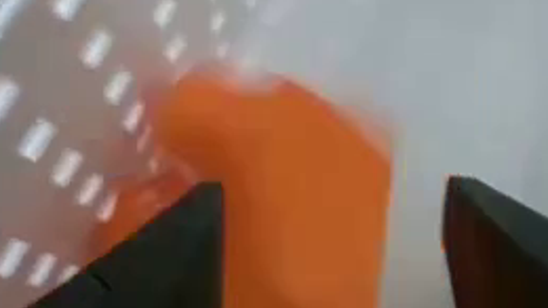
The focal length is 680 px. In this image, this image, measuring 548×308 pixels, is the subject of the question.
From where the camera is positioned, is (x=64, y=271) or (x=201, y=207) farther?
(x=64, y=271)

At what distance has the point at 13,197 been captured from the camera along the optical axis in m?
0.122

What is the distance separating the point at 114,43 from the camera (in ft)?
0.434

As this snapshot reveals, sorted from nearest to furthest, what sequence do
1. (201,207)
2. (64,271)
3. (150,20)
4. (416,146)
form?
1. (201,207)
2. (150,20)
3. (64,271)
4. (416,146)

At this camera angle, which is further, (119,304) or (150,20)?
(150,20)

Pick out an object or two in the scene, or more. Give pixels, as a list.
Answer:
- orange block [283, 226]

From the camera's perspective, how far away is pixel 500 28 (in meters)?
0.221

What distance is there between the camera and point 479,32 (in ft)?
0.726

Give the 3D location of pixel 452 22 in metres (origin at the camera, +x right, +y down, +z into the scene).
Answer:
(0.059, -0.044, 0.222)

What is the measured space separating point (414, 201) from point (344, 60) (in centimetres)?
5.0

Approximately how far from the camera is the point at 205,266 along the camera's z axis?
8.7 centimetres

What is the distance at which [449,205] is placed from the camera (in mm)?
103

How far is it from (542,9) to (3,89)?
182 mm

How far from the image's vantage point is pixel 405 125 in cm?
21.3

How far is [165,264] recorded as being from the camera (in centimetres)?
7.7

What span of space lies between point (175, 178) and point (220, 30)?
0.045 m

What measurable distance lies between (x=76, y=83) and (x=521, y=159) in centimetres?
14.2

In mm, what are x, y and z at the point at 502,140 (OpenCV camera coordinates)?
(71, -4, 212)
